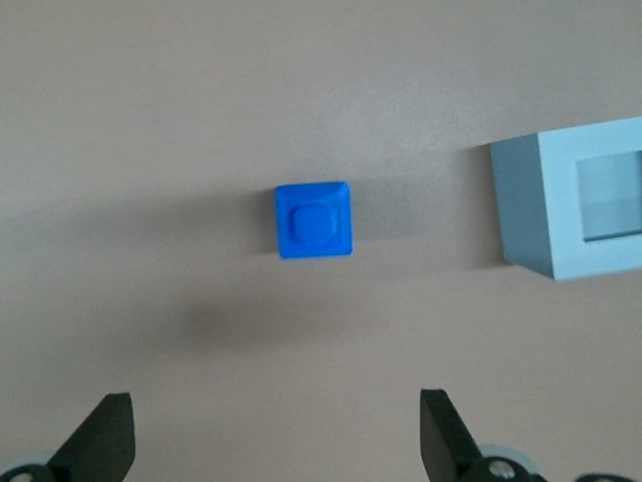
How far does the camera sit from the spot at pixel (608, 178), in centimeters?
28.6 cm
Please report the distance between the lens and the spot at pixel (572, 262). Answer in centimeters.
28.8 cm
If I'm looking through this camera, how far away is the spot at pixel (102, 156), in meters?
0.344 m
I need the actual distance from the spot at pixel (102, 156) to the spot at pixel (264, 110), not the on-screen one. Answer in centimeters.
12.2 cm
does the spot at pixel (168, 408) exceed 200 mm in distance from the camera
yes
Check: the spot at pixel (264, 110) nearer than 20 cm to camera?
no
